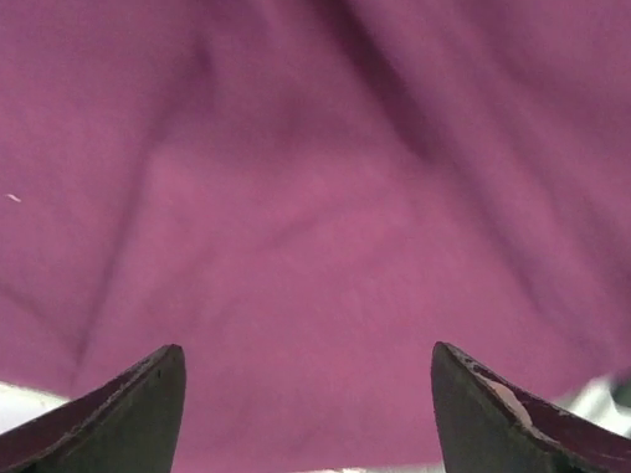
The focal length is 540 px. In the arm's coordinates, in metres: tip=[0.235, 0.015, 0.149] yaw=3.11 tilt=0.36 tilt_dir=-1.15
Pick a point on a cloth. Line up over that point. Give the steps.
Cloth: pixel (306, 180)
Spot straight below the gripper: (352, 177)
Offset right in the picture ≈ -0.024 m
Offset up in the picture ≈ -0.003 m
Picture right, in the arm's axes = (cos(yaw), sin(yaw)) = (cos(3.11), sin(3.11)) = (-1.000, 0.032)
Picture up, in the arm's axes = (-sin(yaw), cos(yaw)) = (-0.032, -1.000)
Move = offset right × picture right + offset up × picture up = -0.024 × (-1.000, 0.032) + (-0.003) × (-0.032, -1.000) = (0.024, 0.002) m
New position = tip + move = (0.235, 0.015) + (0.024, 0.002) = (0.259, 0.017) m
Distance to move = √(0.024² + 0.002²) = 0.024 m
Lined up before moving (within 0.02 m)? 0.024 ≥ 0.02, so no
